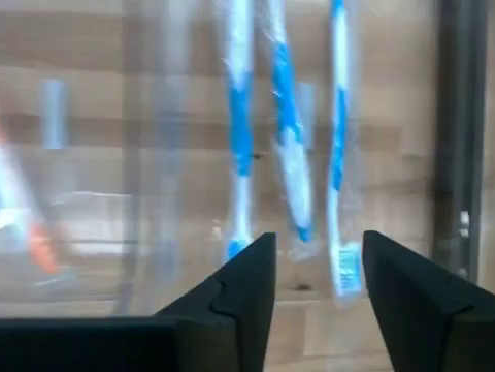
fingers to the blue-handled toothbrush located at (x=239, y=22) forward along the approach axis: 11.6 centimetres
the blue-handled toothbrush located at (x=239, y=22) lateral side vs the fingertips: left
